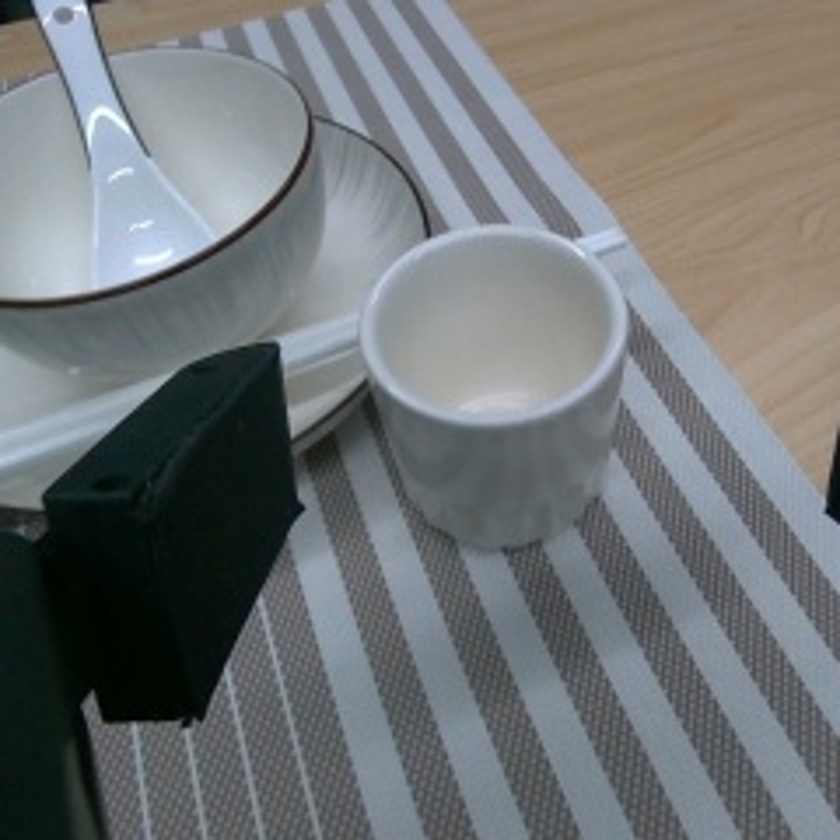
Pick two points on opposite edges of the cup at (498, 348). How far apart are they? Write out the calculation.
Real span ~ 8.5 cm
Opposite edges: (469, 232), (545, 537)
Span in the image = sqrt((545 - 469)**2 + (537 - 232)**2) = 314 px
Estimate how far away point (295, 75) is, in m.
0.374
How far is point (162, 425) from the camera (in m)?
0.081
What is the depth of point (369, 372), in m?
0.174
